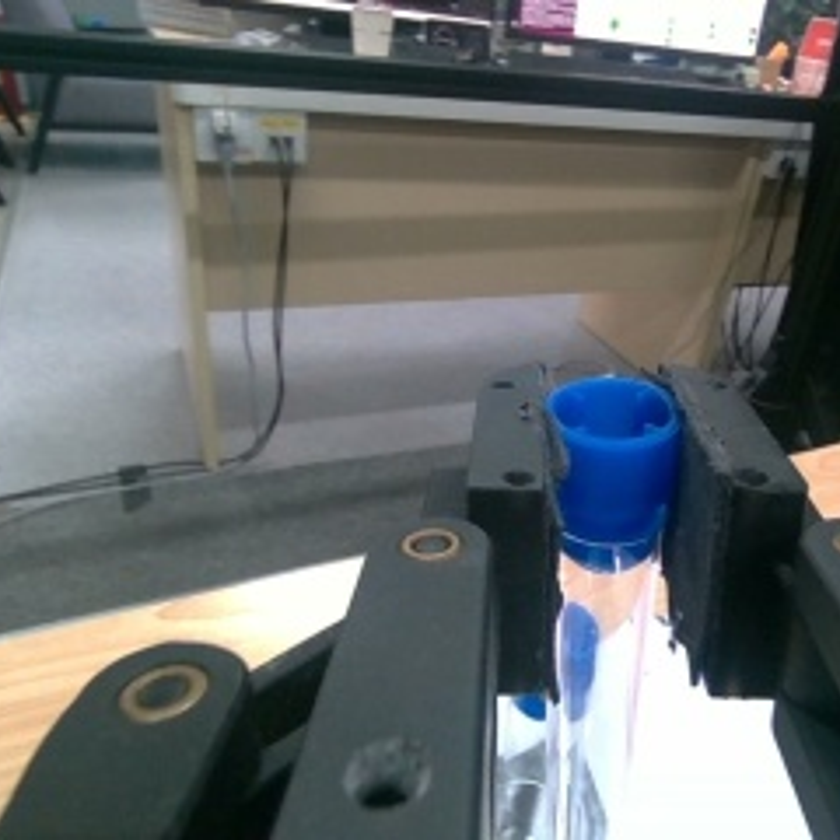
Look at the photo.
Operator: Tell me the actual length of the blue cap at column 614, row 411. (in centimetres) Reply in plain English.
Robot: It's about 2.6cm long.
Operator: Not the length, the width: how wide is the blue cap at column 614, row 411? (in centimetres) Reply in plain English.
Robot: My estimate is 1.3cm.
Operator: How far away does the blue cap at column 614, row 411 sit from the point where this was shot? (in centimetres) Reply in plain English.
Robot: It's roughly 10.6cm from the lens.
